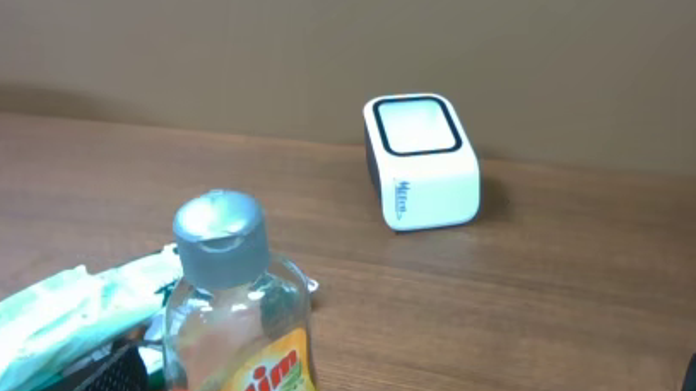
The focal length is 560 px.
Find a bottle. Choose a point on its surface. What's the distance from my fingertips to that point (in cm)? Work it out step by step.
Where the fingertips would meet: pixel (412, 379), depth: about 9.5 cm
Bottle: pixel (238, 345), depth: about 19.9 cm
Ahead = object depth - fingertip depth = 19.9 - 9.5 = 10.4 cm
Right of the fingertips: about -6.3 cm
Down from the fingertips: about 2.6 cm
Distance = sqrt(ahead^2 + right^2 + down^2) = sqrt(10.4^2 + (-6.3)^2 + 2.6^2) = 12.4 cm
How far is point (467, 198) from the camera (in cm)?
49.7
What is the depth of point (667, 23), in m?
0.53
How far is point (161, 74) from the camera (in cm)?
69.6
